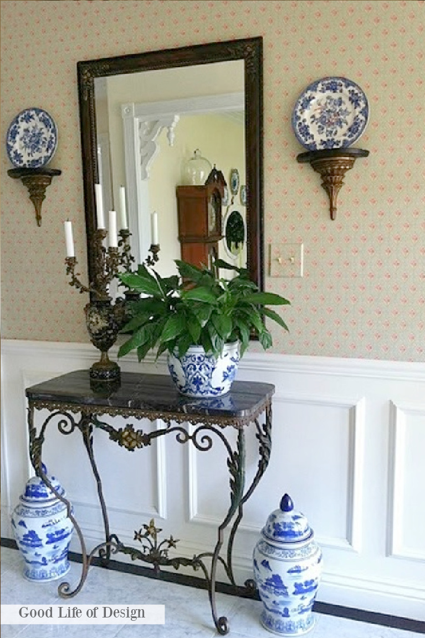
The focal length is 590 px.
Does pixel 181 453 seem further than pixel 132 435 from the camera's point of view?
Yes

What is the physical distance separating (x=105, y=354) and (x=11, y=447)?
0.86 metres

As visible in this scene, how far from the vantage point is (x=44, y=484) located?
7.60 ft

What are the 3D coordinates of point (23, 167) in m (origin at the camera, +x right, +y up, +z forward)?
(-0.75, 0.60, 2.36)

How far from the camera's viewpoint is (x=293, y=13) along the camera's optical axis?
1944 mm

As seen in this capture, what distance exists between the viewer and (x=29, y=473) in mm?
2639

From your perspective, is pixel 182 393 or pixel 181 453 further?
pixel 181 453

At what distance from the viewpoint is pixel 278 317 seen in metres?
1.87

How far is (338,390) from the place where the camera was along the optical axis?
2.04 meters

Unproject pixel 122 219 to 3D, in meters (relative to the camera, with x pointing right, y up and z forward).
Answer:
(-0.34, 0.38, 2.26)

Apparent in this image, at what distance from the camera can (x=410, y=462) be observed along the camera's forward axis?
6.48 ft

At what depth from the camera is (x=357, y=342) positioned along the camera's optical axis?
6.57 feet

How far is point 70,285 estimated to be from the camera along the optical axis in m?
2.15

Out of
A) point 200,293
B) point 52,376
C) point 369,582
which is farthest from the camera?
point 52,376

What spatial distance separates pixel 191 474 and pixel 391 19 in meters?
1.72

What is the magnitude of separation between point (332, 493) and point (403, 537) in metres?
0.27

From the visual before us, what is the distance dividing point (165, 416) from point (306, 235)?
0.77m

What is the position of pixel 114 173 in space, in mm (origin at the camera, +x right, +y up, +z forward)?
(-374, 555, 2262)

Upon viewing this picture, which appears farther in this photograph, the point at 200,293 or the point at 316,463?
the point at 316,463

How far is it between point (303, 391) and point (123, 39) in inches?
57.0

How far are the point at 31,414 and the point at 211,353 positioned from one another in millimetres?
732

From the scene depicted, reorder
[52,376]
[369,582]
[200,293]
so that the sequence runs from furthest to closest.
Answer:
1. [52,376]
2. [369,582]
3. [200,293]

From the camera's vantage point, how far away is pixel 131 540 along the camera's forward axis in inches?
96.3
